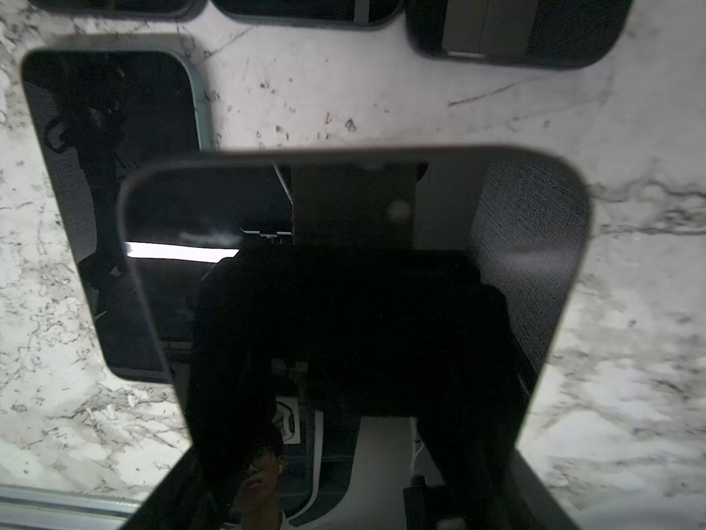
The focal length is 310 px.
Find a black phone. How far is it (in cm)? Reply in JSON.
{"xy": [546, 33], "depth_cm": 10.2}
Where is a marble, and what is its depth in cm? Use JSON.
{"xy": [654, 442], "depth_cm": 16.2}
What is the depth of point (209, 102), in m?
0.125
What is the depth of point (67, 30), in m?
0.121
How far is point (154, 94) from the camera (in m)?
0.119
